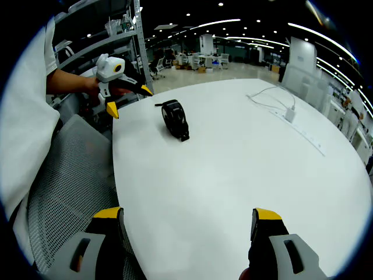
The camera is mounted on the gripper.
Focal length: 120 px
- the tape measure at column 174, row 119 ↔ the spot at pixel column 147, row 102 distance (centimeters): 31
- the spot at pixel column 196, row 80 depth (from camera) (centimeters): 293
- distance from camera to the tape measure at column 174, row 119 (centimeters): 29
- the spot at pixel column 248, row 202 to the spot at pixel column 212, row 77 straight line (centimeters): 367
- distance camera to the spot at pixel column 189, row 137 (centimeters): 31
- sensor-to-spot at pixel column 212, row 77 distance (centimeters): 310
